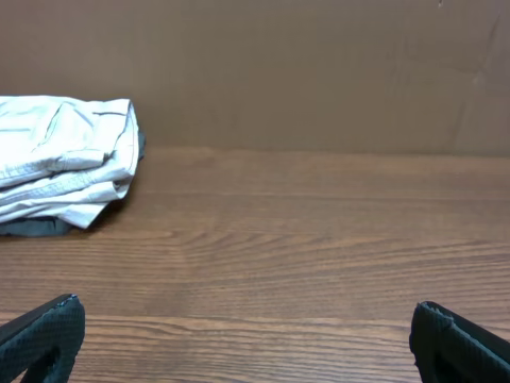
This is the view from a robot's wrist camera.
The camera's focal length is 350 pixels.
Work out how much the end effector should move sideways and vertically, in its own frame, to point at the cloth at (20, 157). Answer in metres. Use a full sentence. To center the cloth at (20, 157) on the tool axis, the gripper moves 0.255 metres left and 0.061 metres down.
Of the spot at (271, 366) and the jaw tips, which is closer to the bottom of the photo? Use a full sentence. The spot at (271, 366) is nearer the bottom of the photo than the jaw tips.
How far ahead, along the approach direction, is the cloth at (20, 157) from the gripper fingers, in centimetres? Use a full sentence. The approach-axis offset between the TCP and the cloth at (20, 157) is 28.7 centimetres.
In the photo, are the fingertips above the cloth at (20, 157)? No.
